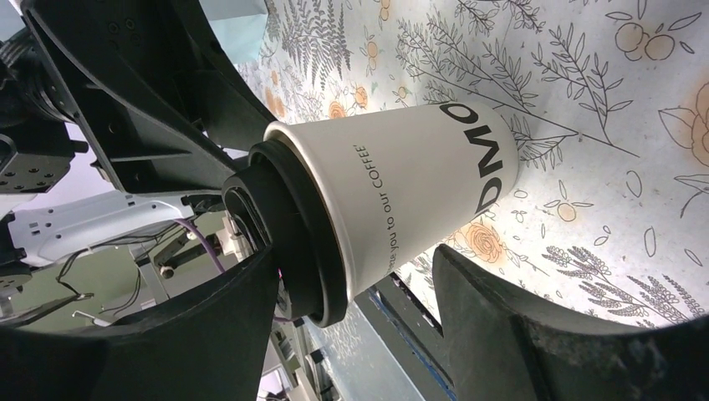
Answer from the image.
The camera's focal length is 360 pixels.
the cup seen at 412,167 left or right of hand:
right
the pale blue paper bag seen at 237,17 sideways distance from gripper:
left by 134 millimetres
